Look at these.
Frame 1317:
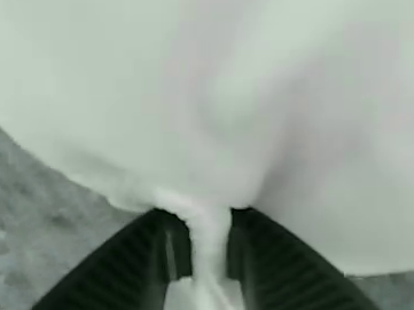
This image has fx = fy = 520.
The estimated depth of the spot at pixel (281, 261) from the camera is 0.103m.
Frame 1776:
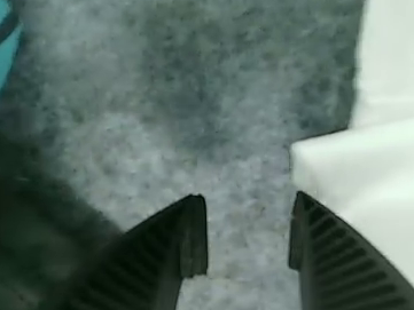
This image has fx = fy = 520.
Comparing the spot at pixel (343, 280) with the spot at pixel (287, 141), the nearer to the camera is the spot at pixel (343, 280).
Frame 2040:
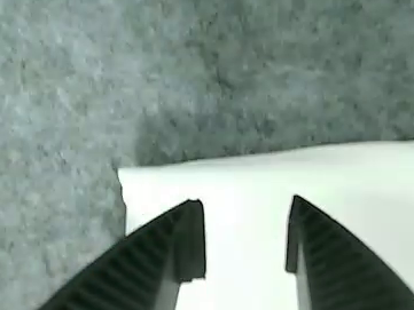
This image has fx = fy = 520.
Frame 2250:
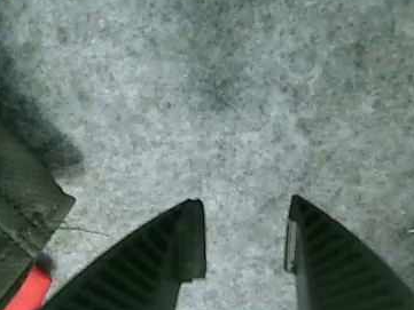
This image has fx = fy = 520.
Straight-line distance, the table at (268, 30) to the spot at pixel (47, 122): 0.069m.
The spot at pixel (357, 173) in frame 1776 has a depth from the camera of 0.147m.
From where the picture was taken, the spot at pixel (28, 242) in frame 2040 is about 0.179m away.
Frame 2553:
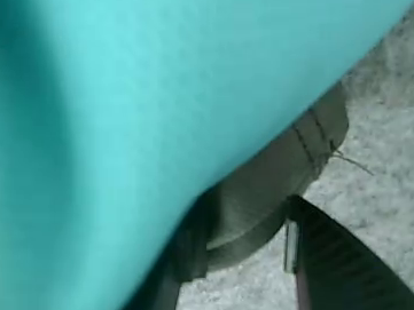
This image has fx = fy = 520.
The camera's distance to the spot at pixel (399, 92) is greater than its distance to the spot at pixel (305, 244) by 0.040m.
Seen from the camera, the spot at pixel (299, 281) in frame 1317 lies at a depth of 0.097m.
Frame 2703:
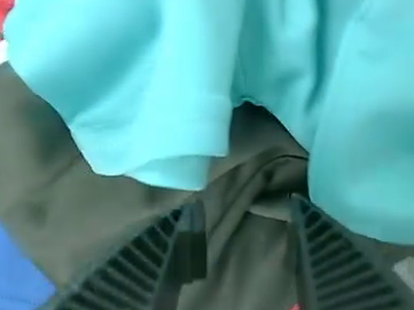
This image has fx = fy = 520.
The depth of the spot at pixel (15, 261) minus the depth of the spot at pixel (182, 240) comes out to 0.134m.
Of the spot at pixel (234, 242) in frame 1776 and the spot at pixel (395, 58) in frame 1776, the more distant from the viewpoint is the spot at pixel (234, 242) in frame 1776.
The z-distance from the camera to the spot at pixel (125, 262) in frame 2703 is 0.107m.
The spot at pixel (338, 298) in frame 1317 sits 0.092m from the camera.
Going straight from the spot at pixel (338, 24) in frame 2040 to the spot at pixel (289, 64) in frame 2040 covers 0.019m.
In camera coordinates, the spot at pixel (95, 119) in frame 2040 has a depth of 0.163m.
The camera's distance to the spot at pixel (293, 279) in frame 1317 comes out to 0.097m.
